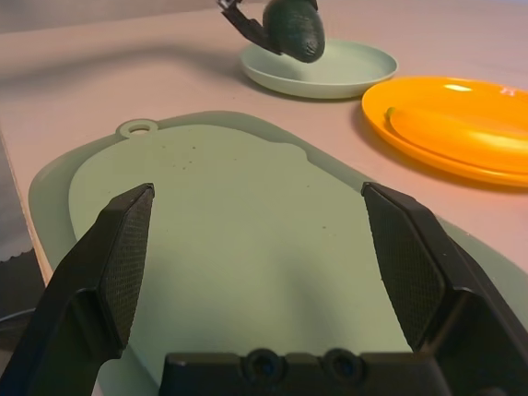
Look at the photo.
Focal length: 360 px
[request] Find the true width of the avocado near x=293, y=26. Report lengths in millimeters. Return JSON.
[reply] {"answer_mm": 56}
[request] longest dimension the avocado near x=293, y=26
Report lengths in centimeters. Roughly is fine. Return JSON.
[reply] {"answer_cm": 8}
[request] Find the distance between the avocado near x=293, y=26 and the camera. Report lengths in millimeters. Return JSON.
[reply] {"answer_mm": 380}
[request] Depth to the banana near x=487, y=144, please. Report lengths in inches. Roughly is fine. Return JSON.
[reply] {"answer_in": 11}
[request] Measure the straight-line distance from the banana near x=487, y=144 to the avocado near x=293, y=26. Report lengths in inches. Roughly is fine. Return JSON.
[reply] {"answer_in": 8}
